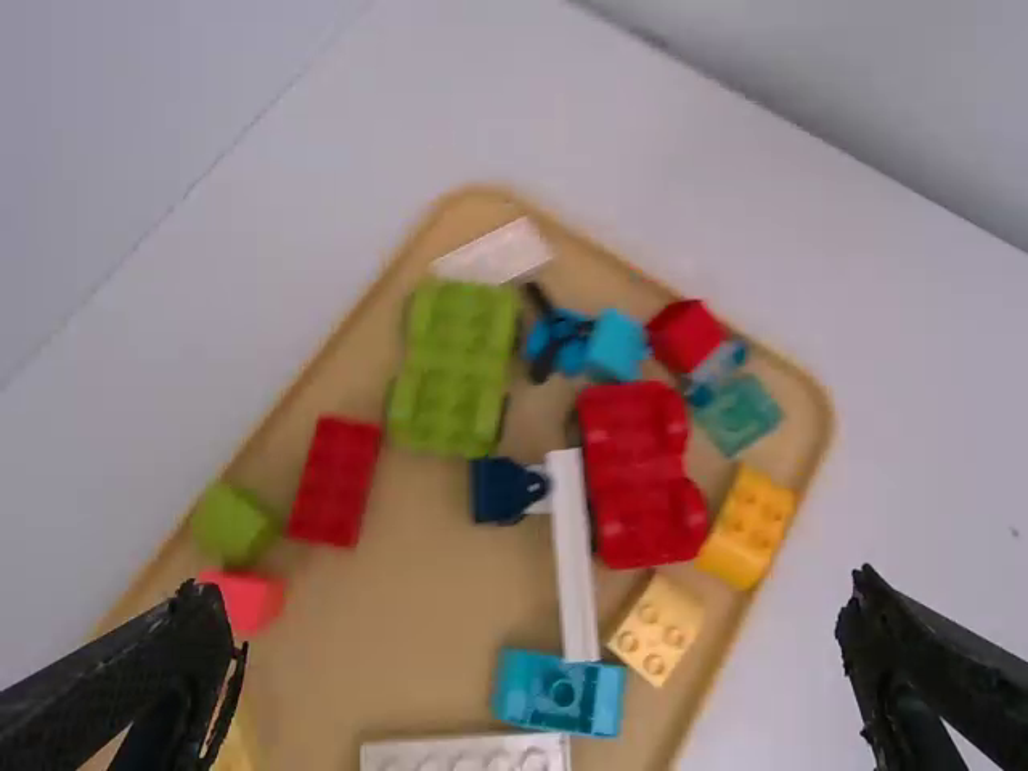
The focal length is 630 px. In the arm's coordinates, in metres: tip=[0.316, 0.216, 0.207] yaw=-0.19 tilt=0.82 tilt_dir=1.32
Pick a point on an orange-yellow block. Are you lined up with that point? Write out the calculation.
Orange-yellow block: pixel (747, 527)
Where the gripper would land if lowered vertically: (500, 624)
Error right in the image ≈ 0.127 m
Error up in the image ≈ 0.046 m
Image right, in the arm's axes = (cos(yaw), sin(yaw)) = (cos(-0.19), sin(-0.19)) = (0.982, -0.189)
Image up, in the arm's axes = (-sin(yaw), cos(yaw)) = (0.189, 0.982)
Move = error right * image right + error up * image up = 0.127 * (0.982, -0.189) + 0.046 * (0.189, 0.982) = (0.133, 0.021) m
Target = tip + move = (0.316, 0.216) + (0.133, 0.021) = (0.449, 0.237) m
Length of the move = sqrt(0.133^2 + 0.021^2) = 0.135 m
Lined up (within 0.02 m)? 0.135 >= 0.02, so no
